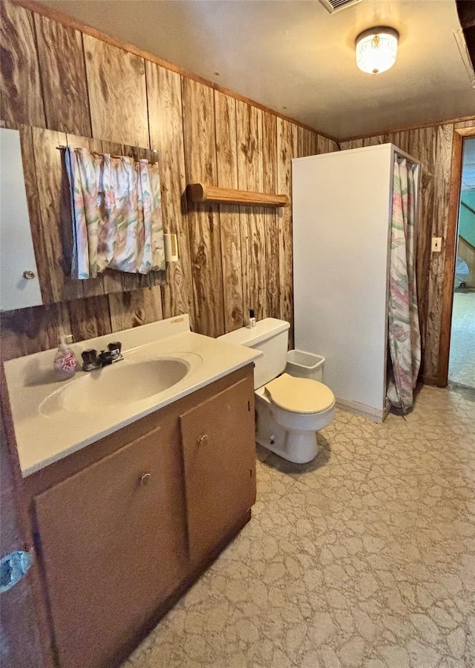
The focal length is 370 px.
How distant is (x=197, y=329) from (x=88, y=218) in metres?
0.90

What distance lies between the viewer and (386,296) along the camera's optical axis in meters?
2.52

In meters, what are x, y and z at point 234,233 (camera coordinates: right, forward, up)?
(-0.02, 2.33, 0.62)

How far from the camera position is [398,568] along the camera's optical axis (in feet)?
5.19

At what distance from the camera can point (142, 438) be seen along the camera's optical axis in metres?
1.20

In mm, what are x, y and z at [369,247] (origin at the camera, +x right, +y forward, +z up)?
(886, 2521, 579)

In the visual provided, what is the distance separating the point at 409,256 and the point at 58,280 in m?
2.29

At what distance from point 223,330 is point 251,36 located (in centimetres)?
144

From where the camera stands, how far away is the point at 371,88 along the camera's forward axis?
213 centimetres

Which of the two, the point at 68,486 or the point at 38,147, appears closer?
the point at 68,486

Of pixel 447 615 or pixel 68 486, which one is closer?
pixel 68 486

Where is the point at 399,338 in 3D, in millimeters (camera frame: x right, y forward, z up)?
(1138, 2631, -31)

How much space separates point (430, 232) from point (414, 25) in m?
1.79

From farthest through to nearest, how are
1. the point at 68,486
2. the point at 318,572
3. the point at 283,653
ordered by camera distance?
1. the point at 318,572
2. the point at 283,653
3. the point at 68,486

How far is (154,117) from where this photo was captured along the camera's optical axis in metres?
1.76

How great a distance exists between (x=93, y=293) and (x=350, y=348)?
1883 millimetres

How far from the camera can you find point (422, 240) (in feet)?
10.1

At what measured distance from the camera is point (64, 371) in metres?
1.43

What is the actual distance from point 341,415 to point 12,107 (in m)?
2.59

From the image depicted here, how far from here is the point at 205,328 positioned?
7.26ft

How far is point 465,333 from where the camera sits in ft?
15.3

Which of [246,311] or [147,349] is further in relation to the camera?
[246,311]

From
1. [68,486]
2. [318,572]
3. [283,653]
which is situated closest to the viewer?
[68,486]
